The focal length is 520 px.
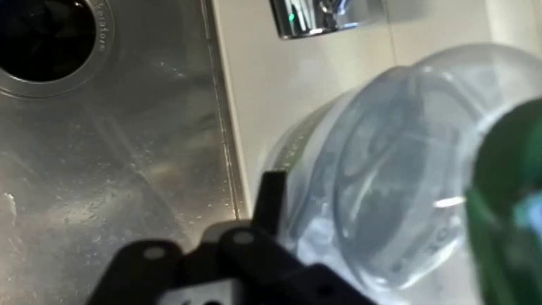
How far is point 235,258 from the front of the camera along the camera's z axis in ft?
0.367

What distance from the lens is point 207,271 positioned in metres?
0.116

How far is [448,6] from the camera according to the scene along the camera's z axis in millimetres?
224

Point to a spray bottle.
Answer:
[422, 182]

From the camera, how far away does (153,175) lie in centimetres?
44.8

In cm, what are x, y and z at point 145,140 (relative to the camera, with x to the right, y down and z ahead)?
(-10.6, -1.0, 44.9)

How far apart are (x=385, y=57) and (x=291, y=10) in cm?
9.7

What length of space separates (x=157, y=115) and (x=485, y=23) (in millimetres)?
311

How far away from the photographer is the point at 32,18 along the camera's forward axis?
0.468 m

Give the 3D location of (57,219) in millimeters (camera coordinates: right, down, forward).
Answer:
(-172, 54, 438)

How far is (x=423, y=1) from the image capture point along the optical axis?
0.807 feet

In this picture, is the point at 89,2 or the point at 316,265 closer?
the point at 316,265

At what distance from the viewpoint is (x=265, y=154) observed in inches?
11.25

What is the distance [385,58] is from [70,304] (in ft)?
1.048

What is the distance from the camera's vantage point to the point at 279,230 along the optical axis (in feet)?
0.435

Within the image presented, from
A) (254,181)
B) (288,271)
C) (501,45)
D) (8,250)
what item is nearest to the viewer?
(288,271)

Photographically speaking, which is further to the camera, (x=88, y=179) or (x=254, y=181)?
(x=88, y=179)

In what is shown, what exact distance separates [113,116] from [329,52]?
0.228 m
